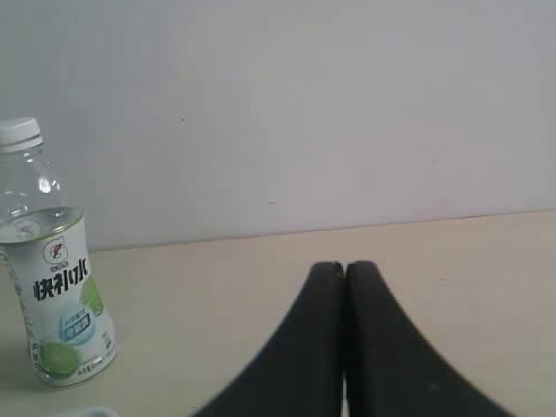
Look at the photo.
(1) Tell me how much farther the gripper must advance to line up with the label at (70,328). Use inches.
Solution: 11.3 inches.
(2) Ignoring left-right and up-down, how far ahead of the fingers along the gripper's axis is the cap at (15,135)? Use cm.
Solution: 30.0 centimeters.
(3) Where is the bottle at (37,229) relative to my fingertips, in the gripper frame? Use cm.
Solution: Left: 23.3 centimeters, down: 13.8 centimeters and forward: 29.2 centimeters.
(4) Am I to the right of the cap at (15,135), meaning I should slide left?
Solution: Yes.
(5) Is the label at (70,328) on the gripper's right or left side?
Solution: Left.
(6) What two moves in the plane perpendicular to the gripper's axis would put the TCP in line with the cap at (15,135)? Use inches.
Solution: Left: 9.4 inches and down: 2.5 inches.
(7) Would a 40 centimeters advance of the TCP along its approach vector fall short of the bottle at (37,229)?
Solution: No.
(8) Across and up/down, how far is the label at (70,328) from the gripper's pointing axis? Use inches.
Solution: Left: 8.7 inches and down: 8.9 inches.
